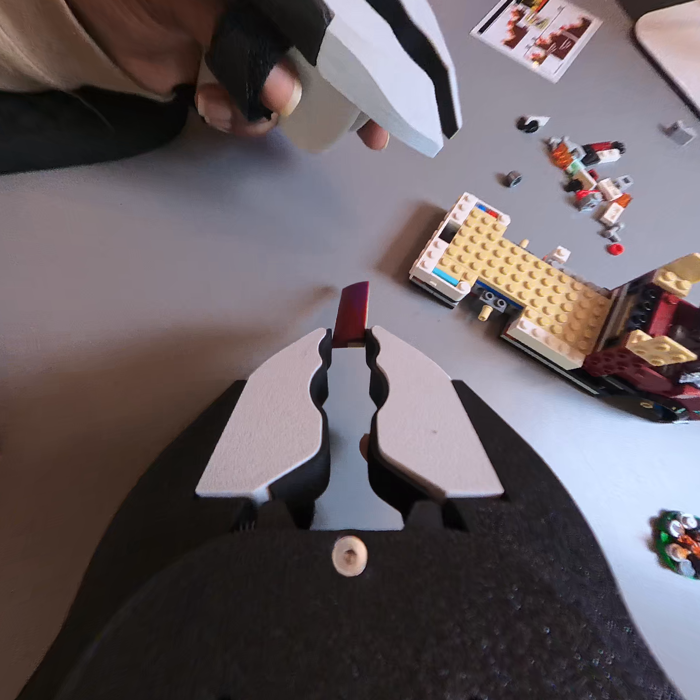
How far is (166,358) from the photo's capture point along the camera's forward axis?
16.6 cm

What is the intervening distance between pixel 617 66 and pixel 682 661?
1.359ft

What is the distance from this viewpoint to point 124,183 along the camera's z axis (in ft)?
0.628

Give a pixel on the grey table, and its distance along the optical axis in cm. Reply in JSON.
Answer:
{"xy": [189, 265], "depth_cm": 18.1}

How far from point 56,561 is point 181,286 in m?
0.149

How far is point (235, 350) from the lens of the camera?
17.0 centimetres

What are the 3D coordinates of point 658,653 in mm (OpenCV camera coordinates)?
(155, 152, 147)

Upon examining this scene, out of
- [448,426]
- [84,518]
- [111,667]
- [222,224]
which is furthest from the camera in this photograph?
[222,224]

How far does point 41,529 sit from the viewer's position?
0.467 ft

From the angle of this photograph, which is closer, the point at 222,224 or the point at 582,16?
the point at 222,224

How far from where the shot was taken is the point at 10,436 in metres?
0.151

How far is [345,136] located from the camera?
0.213 metres

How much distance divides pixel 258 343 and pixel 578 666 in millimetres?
164

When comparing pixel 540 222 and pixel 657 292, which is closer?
pixel 657 292

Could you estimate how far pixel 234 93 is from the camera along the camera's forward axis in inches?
4.67

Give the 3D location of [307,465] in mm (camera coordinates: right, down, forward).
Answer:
(-10, 27, 69)

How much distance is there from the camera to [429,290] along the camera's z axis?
18.2 cm

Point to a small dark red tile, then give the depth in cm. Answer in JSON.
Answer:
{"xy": [352, 314], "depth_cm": 14.7}

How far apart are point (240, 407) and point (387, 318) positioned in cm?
11.6

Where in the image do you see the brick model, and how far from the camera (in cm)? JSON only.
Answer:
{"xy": [530, 280], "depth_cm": 17.2}
